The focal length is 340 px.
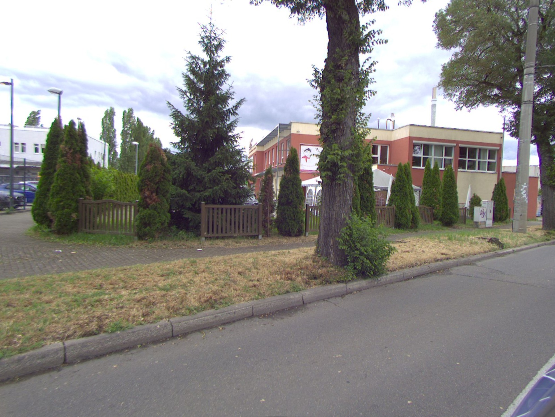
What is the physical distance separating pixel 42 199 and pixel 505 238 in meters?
15.9

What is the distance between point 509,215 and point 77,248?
27.5 metres

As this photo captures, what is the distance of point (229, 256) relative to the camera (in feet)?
23.2

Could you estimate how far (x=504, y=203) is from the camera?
962 inches

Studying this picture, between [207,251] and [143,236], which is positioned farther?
[143,236]

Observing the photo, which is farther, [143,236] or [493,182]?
[493,182]

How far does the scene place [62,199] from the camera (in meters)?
9.90

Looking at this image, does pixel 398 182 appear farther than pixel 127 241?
Yes

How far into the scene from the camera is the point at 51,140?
34.8ft

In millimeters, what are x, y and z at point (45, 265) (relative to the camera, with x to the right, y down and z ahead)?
(-4444, 1045, 6607)

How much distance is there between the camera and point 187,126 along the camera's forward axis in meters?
11.5

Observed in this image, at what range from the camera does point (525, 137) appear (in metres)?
15.8

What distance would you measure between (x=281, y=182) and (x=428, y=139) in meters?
19.2

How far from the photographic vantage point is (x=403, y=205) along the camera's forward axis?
15.9 m

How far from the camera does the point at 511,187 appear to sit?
93.3 ft

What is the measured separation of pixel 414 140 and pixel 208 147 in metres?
19.5

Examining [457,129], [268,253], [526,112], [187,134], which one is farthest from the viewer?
[457,129]

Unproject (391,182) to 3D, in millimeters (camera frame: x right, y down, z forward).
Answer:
(5766, -1271, 17493)

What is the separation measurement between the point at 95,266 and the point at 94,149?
67.1 metres

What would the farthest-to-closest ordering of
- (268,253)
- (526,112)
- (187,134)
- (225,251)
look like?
1. (526,112)
2. (187,134)
3. (225,251)
4. (268,253)

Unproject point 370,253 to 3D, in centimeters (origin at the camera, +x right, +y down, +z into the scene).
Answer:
(173, 81, 645)

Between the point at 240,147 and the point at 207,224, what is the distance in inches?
160

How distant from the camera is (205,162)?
11.2 meters
